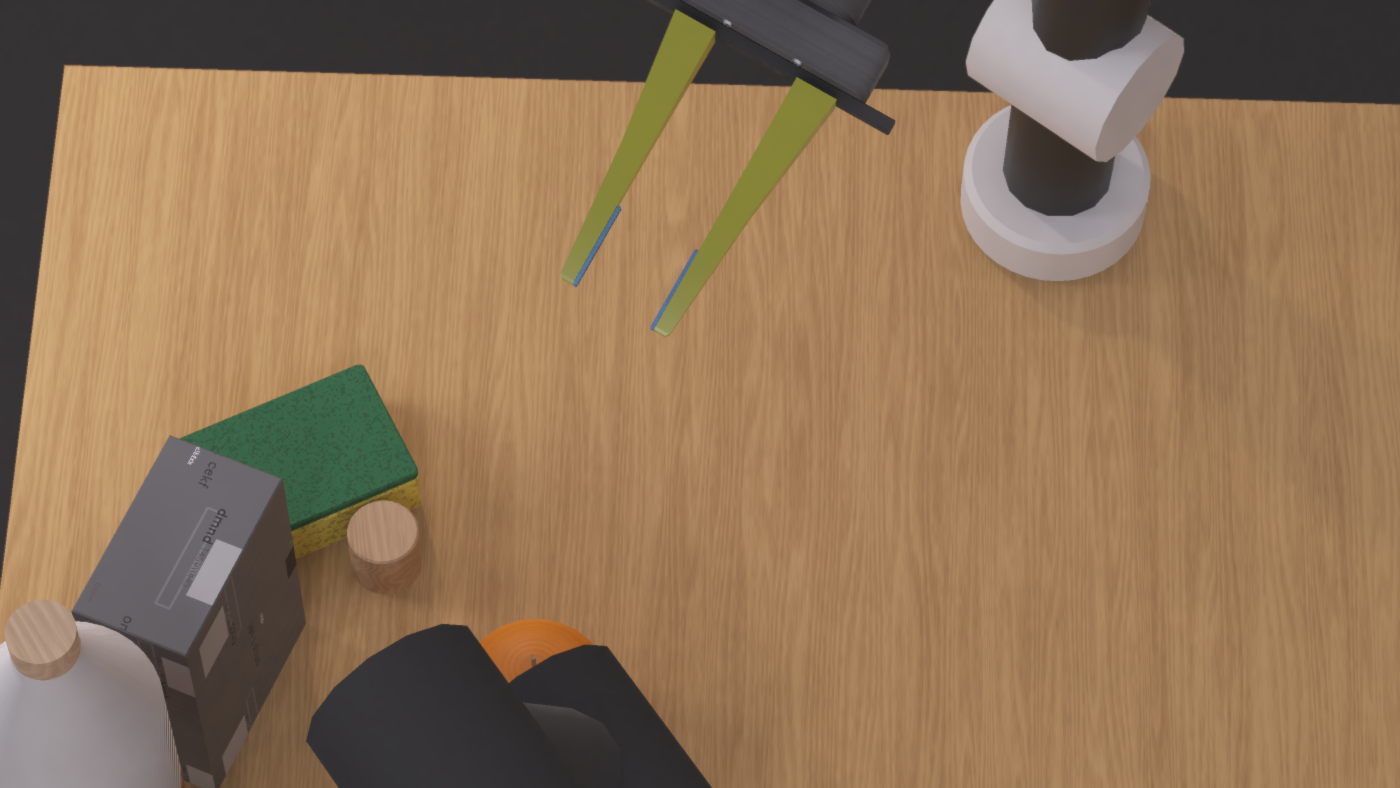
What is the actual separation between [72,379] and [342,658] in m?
0.216

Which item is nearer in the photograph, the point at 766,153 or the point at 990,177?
the point at 766,153

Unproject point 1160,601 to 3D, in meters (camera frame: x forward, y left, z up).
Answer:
(2.152, -0.232, -0.105)

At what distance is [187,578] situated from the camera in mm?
1980

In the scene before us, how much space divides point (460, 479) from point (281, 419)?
9.8 centimetres

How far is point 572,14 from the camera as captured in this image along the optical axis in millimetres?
3131

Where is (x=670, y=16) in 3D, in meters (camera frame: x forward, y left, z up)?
(3.131, 0.022, 0.277)

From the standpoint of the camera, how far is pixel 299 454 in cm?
214.7

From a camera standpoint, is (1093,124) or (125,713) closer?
(125,713)

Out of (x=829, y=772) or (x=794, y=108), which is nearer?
(x=794, y=108)

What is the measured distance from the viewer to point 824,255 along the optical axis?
2.250m

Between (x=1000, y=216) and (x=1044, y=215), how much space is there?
0.075 feet

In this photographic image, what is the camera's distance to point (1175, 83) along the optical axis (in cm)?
310.6

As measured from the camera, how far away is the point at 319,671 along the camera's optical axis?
2128 millimetres

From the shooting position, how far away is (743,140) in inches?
89.97

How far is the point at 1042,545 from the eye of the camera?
2.167m

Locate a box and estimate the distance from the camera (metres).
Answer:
(203, 596), 1.976 metres

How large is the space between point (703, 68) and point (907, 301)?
0.898m
